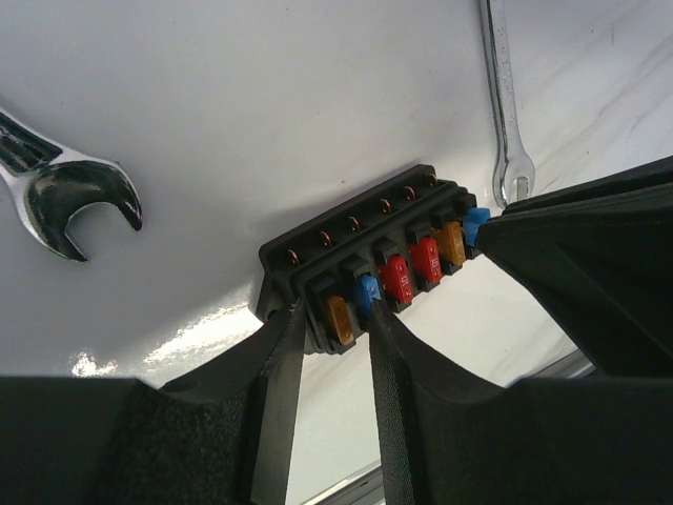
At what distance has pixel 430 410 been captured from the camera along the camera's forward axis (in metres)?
0.062

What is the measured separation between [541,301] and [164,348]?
0.139m

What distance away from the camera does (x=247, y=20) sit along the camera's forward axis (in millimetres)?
142

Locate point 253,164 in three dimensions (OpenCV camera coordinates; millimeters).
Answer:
(-31, -34, 155)

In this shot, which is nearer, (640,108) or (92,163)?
(92,163)

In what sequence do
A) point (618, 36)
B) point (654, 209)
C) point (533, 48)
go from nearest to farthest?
point (654, 209) → point (533, 48) → point (618, 36)

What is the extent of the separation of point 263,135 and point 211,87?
0.95 inches

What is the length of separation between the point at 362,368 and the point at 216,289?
9.2cm

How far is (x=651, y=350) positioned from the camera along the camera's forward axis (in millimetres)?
126

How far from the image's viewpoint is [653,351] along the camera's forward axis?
4.94 inches

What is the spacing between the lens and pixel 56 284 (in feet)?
0.415

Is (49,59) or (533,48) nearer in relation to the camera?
(49,59)

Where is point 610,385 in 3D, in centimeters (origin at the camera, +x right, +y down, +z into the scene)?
(2.3, 1.1, 3.4)

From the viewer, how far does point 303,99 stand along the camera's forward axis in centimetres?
16.0

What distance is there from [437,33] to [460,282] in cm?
13.3

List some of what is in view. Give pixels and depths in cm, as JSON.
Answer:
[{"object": "orange fuse", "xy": [339, 321], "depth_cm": 14.9}, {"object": "fuse box", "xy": [358, 236], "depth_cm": 16.5}]

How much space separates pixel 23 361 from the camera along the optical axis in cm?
12.6

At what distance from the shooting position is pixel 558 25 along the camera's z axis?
9.50 inches
